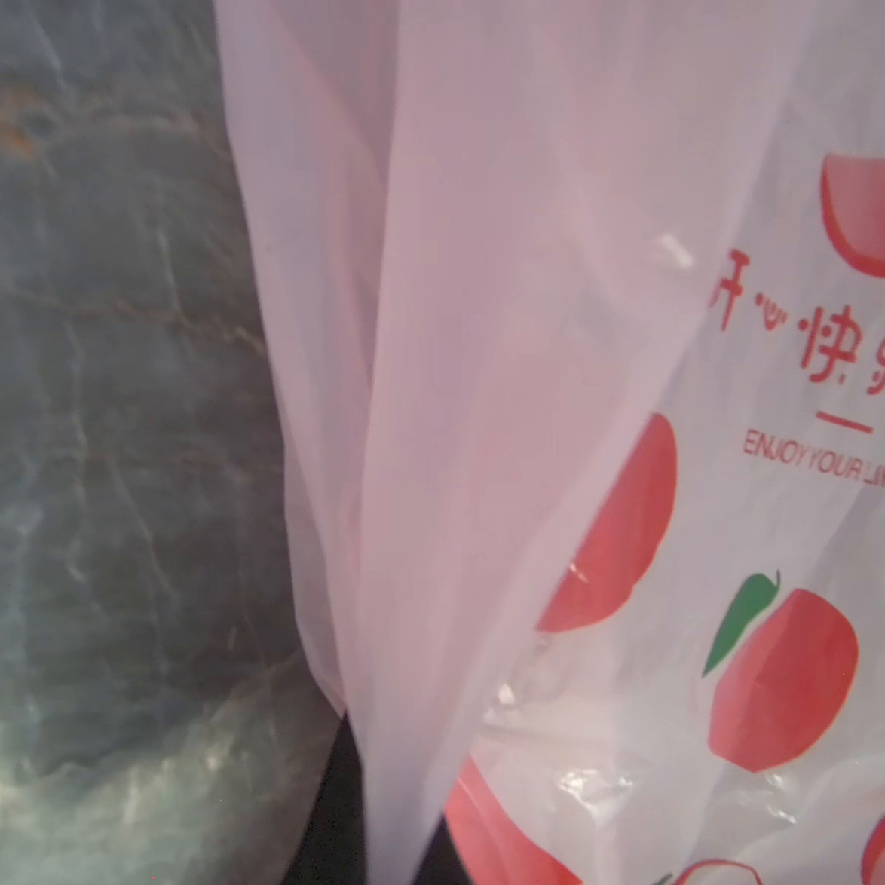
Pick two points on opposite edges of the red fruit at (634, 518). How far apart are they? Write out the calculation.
Physical size ~ 4.2 cm
Edge pixels: (575, 628), (675, 443)
Size in the image = sqrt((675 - 575)**2 + (628 - 443)**2) = 210 px
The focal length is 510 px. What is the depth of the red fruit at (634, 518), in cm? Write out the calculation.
Distance = focal length * physical size / size in the image = 510 * 4.2 / 210 = 10.2 cm
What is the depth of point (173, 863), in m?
0.099
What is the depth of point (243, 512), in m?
0.095
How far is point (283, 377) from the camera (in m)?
0.094
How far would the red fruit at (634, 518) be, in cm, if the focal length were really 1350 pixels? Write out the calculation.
Distance = focal length * physical size / size in the image = 1350 * 4.2 / 210 = 27.0 cm
